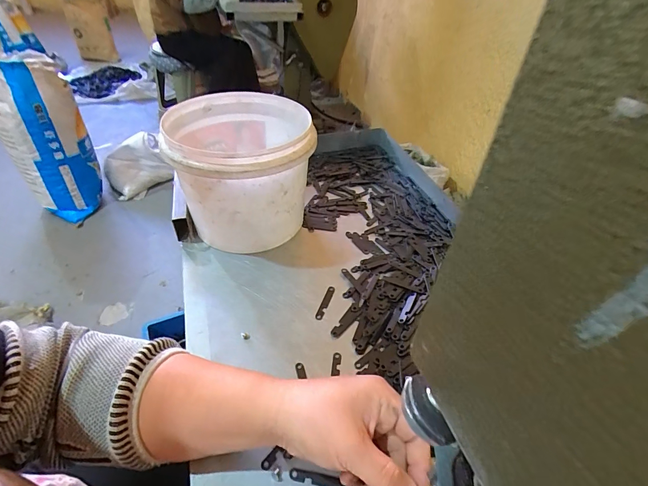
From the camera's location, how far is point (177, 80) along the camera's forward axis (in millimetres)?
2311

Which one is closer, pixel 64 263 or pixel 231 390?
pixel 231 390

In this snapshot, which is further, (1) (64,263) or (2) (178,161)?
(1) (64,263)

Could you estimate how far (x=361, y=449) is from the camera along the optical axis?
224 millimetres

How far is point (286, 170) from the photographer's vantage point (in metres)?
0.40

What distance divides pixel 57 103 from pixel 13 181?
1.550 ft

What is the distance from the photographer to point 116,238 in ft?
5.56

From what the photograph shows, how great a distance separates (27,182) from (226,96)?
1658mm

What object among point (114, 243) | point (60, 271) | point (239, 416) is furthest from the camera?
point (114, 243)

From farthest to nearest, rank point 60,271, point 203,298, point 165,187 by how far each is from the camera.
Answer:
point 165,187 → point 60,271 → point 203,298

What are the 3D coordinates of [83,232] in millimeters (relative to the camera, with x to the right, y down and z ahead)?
(-1149, -50, 1675)

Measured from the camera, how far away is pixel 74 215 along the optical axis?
1.68 metres

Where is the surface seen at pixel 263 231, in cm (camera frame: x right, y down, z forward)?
(-8.0, -1.5, 46.4)

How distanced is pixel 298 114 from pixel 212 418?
38.0 cm

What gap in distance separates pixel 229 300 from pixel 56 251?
1.61 meters

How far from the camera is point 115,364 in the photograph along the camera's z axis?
277 mm

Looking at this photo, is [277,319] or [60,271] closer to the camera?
[277,319]

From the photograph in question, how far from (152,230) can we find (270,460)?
5.509 ft

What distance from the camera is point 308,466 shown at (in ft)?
0.96

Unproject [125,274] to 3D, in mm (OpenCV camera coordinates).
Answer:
(-872, 139, 1536)

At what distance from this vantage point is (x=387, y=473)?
22.1 centimetres

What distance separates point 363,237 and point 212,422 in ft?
1.07

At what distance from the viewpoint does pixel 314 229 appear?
1.731 ft
